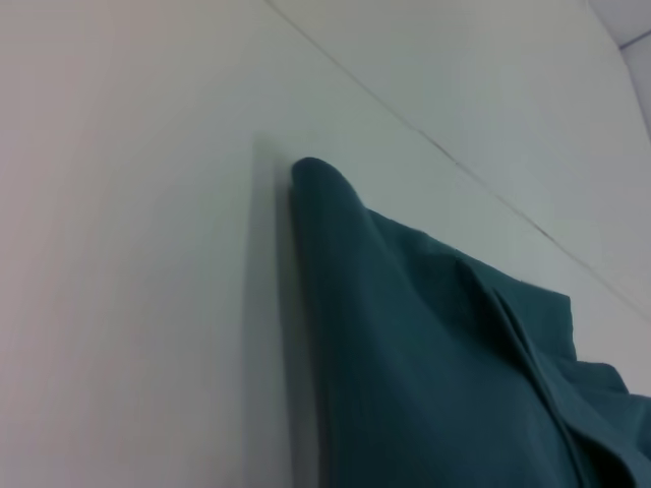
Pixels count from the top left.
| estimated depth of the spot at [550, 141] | 56.8 centimeters. |
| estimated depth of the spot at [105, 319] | 17.8 centimeters. |
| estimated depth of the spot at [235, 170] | 24.0 centimeters. |
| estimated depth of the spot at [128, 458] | 16.9 centimeters. |
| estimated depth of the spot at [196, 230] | 21.5 centimeters. |
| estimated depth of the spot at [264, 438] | 20.5 centimeters. |
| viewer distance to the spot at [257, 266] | 23.0 centimeters. |
